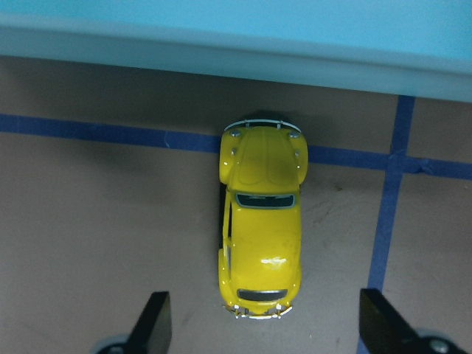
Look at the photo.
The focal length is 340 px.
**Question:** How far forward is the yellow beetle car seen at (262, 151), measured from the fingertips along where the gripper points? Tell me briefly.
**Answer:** 2.4 centimetres forward.

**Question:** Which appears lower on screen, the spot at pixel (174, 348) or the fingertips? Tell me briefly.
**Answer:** In the frame, the spot at pixel (174, 348) appears lower than the fingertips.

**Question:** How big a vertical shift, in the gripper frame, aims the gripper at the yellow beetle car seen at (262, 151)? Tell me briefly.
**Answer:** 7.0 centimetres up relative to the gripper axis.

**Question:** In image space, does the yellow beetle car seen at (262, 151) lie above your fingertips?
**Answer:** Yes.

